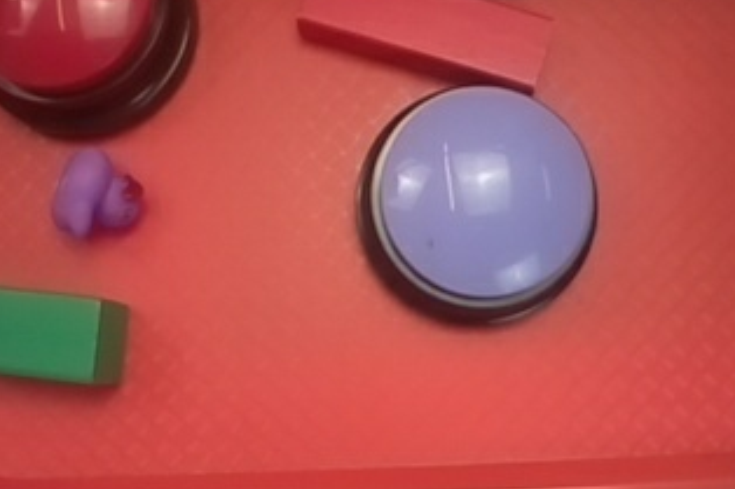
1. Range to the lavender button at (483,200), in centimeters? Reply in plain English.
From where the picture was taken, the lavender button at (483,200) is about 26.1 centimeters away.
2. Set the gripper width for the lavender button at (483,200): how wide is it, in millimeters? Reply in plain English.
The breadth of the lavender button at (483,200) is about 78 millimeters.
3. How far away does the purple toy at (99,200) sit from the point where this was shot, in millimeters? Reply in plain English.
In this image, the depth of the purple toy at (99,200) is roughly 269 millimeters.
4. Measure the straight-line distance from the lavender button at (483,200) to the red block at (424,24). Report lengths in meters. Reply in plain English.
The lavender button at (483,200) and the red block at (424,24) are 0.072 meters apart.
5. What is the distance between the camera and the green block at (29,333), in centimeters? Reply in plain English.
The estimated depth of the green block at (29,333) from the camera is 25.8 centimeters.
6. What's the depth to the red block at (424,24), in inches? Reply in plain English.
From where the picture was taken, the red block at (424,24) is about 10.9 inches away.
